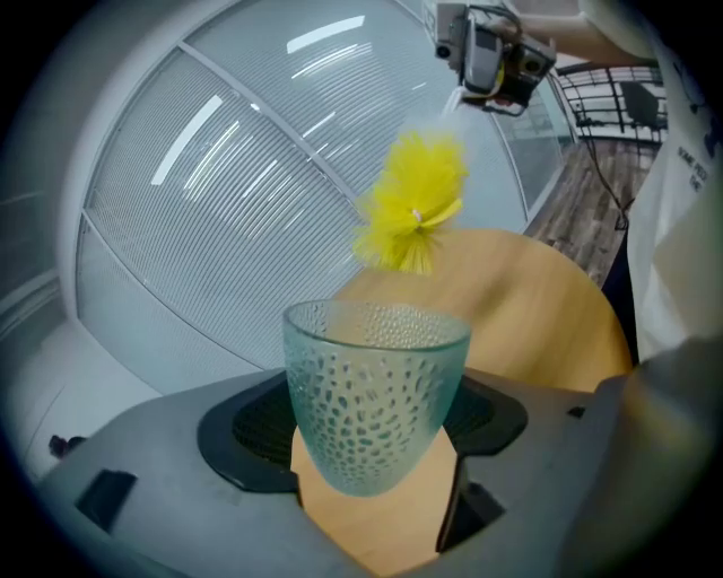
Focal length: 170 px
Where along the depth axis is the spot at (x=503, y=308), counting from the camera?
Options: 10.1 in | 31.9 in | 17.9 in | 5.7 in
10.1 in
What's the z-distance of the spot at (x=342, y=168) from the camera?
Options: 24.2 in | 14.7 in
24.2 in
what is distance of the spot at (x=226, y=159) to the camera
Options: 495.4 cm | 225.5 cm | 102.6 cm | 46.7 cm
46.7 cm
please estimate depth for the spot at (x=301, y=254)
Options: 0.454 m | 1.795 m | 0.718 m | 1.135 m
0.718 m
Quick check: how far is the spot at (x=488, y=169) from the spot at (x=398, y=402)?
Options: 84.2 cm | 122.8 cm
122.8 cm
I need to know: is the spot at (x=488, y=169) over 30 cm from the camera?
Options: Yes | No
Yes
